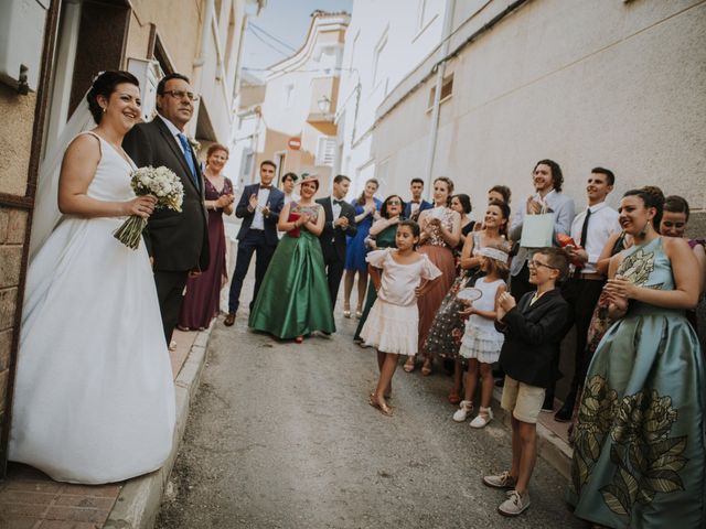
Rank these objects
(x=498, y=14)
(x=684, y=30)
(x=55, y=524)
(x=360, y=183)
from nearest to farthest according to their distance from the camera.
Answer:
(x=55, y=524), (x=684, y=30), (x=498, y=14), (x=360, y=183)

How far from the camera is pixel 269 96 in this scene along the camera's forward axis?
32.7m

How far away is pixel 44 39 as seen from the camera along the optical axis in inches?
83.4

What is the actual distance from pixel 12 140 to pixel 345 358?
14.6 ft

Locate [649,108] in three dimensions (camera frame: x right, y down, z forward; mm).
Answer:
(2792, -1472, 4602)

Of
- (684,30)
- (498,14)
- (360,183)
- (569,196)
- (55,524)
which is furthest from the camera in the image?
(360,183)

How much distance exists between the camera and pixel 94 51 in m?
4.11

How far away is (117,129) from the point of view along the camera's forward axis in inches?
105

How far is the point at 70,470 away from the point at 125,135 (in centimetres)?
179

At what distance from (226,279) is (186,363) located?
2921 mm

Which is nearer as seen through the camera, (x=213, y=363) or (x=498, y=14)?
(x=213, y=363)

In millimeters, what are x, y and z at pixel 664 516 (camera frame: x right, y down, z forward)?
(1736, 1404, 2719)

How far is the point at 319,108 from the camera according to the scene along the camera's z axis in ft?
86.3

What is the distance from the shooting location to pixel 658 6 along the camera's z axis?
4684 millimetres

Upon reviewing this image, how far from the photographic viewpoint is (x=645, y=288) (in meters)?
2.94

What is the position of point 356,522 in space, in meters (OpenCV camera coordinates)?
(0.02, 1.46, 2.76)

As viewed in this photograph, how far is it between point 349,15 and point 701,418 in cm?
2873

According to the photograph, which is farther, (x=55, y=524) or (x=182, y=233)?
(x=182, y=233)

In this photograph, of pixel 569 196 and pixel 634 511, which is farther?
pixel 569 196

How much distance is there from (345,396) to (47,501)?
2920mm

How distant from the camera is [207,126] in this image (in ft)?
39.6

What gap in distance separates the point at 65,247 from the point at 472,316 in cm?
341

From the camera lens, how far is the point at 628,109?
486cm
